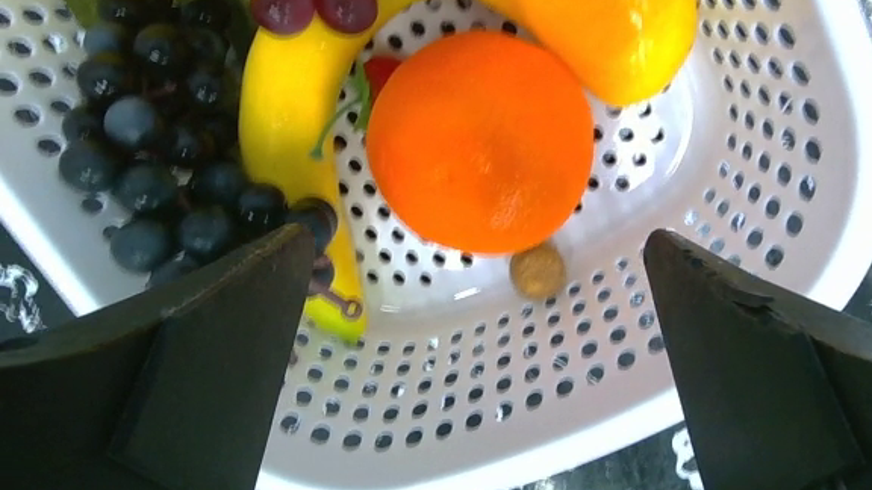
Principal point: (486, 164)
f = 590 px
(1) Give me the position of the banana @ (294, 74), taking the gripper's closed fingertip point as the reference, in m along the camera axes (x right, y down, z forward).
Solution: [-0.065, -0.050, 0.056]
